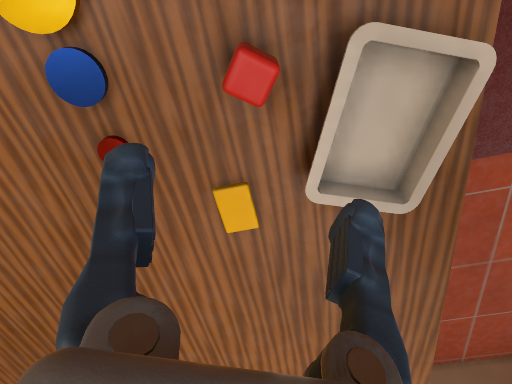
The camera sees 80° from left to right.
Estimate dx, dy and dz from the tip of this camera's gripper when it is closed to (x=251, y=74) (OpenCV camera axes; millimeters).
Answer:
(-2, -125, 203)

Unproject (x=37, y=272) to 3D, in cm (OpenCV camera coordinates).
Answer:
(-39.7, 14.6, 55.8)

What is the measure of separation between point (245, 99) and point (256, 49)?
0.06m

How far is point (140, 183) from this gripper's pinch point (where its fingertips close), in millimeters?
43

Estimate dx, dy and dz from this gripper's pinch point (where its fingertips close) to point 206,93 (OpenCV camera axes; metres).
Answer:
(-0.060, -0.125, 0.265)

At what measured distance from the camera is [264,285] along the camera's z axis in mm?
585

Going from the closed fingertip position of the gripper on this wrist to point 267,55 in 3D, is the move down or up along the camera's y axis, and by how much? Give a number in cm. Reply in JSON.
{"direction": "up", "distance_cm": 15.2}

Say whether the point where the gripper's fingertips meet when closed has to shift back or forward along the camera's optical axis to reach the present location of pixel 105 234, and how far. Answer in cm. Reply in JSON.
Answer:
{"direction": "back", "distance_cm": 4.5}

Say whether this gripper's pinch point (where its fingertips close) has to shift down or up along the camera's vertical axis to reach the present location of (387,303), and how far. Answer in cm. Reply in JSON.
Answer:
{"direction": "down", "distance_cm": 3.1}

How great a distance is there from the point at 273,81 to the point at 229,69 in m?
0.05

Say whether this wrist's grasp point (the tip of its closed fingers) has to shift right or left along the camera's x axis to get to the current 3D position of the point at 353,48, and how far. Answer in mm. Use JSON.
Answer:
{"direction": "right", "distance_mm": 104}

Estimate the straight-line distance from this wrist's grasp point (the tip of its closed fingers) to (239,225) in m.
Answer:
0.37

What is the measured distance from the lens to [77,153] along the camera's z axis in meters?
0.43

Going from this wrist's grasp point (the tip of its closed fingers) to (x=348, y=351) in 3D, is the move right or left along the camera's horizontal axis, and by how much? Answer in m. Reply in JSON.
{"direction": "right", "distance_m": 0.024}

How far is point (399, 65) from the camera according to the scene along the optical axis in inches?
14.50

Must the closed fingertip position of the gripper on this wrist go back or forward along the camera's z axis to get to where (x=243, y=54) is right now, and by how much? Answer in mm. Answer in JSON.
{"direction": "forward", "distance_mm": 193}

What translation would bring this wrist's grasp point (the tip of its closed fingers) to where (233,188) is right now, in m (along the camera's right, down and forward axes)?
(-0.030, -0.006, 0.329)

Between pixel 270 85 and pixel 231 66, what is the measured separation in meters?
0.05

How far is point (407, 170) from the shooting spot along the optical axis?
43.9cm

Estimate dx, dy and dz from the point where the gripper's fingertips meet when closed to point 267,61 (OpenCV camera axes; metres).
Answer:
(0.015, -0.137, 0.199)
